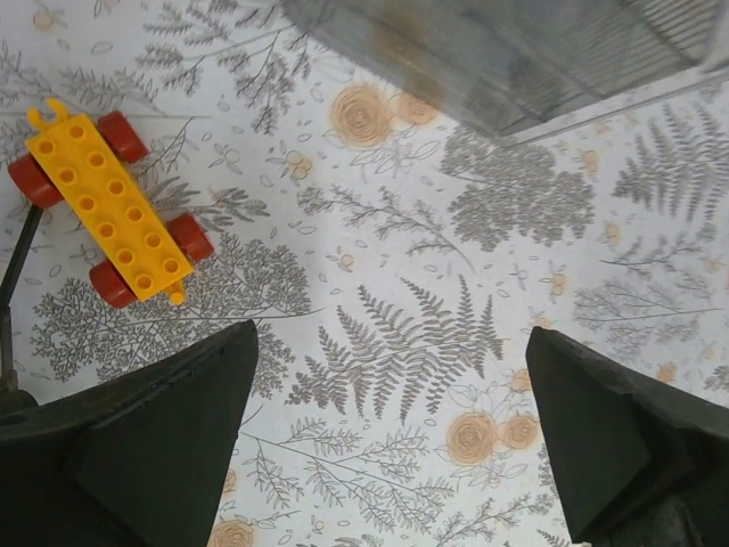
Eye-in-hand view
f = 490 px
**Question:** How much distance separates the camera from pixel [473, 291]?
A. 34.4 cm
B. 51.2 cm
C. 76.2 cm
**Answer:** A

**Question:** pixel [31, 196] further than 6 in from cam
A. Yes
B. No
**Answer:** A

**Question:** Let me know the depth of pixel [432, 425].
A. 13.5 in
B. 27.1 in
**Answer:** A

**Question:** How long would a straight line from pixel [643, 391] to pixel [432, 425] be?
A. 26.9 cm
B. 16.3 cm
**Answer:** A

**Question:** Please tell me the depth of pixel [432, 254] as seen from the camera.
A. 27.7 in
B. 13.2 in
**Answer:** B

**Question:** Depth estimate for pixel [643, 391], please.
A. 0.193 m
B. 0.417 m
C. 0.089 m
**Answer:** C

